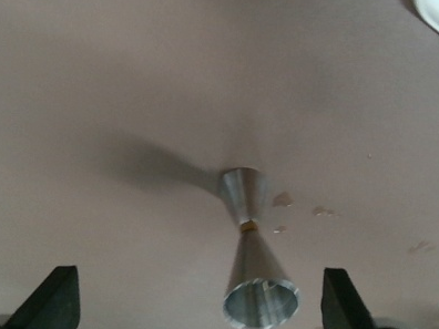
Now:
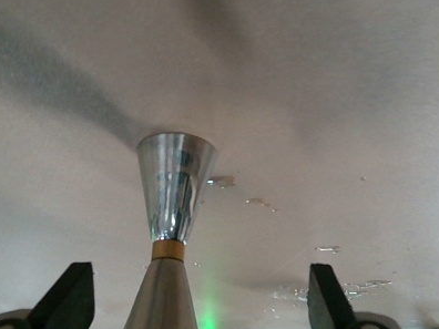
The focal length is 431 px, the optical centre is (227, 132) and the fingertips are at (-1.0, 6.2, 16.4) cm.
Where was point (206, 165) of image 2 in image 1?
[259, 182]
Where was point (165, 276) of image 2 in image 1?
[250, 239]
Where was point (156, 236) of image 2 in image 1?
[240, 224]
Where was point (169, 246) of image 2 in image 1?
[247, 224]
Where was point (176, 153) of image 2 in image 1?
[238, 180]
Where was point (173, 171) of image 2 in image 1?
[238, 189]
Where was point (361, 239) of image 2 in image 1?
[434, 222]
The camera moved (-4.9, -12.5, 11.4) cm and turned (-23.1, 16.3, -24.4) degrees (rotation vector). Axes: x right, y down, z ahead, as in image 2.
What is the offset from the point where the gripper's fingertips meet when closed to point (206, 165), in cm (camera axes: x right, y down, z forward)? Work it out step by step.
In image 1: (259, 182)
Lens distortion: small
With the camera's turn undone = (259, 182) rotated by (23.1, -16.3, 24.4) degrees = (150, -10)
Parallax in y = -10 - 165 = -175 px
Pixels from centre = -10 - 132 = -142 px
Depth = (focal length · move down - pixels from centre · move ahead) / parallax = (431 · (-12.5) - (-142) · 11.4) / (-175) = (-5387.5 - (-1618.8)) / (-175) = -3768.7 / (-175) = 21.5 cm
Right of the camera = (x - centre x) · depth / focal length = (206 - 227) · 21.5 / 431 = -1.0 cm
Down from the camera = (y - centre y) · depth / focal length = (165 - 132) · 21.5 / 431 = 1.6 cm
Offset = (right, down, depth) - fingertips = (-1.0, 1.6, 21.5) - (-1.0, 6.2, 16.4) = (0.0, -4.6, 5.1) cm
Between the fingers? no
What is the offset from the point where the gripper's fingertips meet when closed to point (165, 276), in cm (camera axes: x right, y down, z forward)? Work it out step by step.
In image 1: (250, 239)
Lens distortion: small
With the camera's turn undone = (250, 239) rotated by (23.1, -16.3, 24.4) degrees = (118, 40)
Parallax in y = 40 - 276 = -236 px
Pixels from centre = 40 - 132 = -92 px
Depth = (focal length · move down - pixels from centre · move ahead) / parallax = (431 · (-12.5) - (-92) · 11.4) / (-236) = (-5387.5 - (-1048.8)) / (-236) = -4338.7 / (-236) = 18.4 cm
Right of the camera = (x - centre x) · depth / focal length = (165 - 227) · 18.4 / 431 = -2.6 cm
Down from the camera = (y - centre y) · depth / focal length = (276 - 132) · 18.4 / 431 = 6.1 cm
Offset = (right, down, depth) - fingertips = (-2.6, 6.1, 18.4) - (-1.0, 6.2, 16.4) = (-1.6, -0.1, 2.0) cm
Between the fingers? no
